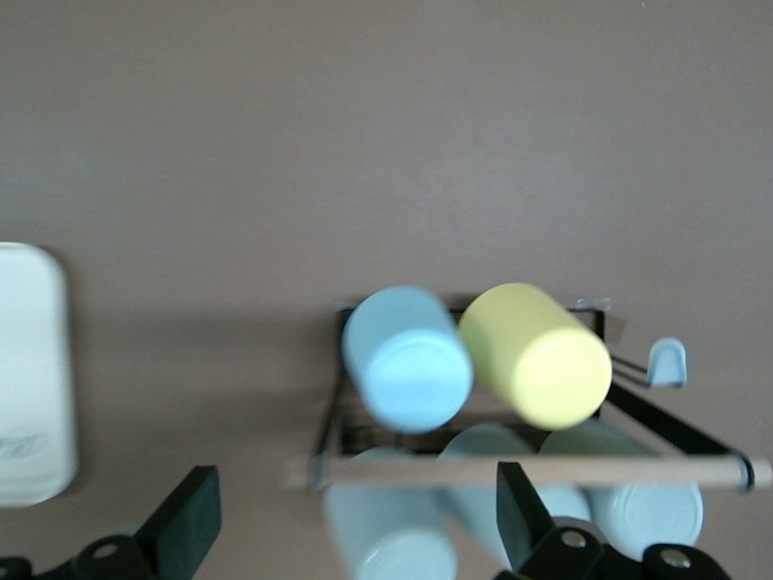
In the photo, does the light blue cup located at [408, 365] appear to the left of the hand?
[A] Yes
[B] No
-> B
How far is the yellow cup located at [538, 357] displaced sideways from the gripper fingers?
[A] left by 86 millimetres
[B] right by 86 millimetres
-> B
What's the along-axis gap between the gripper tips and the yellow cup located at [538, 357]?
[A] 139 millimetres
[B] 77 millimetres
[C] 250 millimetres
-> B
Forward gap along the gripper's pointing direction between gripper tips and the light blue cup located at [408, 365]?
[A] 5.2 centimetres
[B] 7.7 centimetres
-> B
